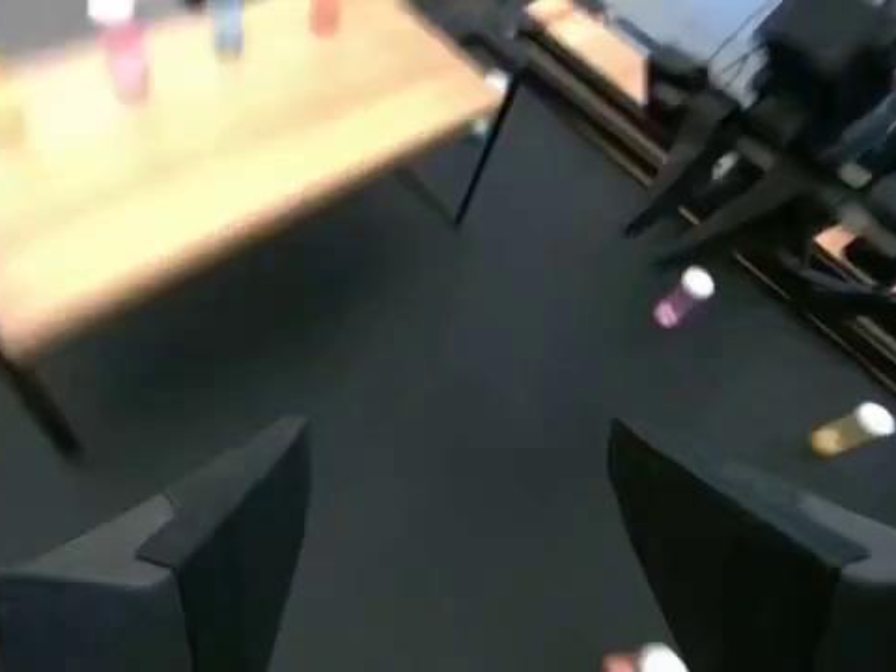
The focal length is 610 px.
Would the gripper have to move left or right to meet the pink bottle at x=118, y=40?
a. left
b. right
a. left
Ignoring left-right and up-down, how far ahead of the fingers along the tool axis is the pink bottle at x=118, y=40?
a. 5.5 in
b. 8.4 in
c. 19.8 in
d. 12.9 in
d. 12.9 in
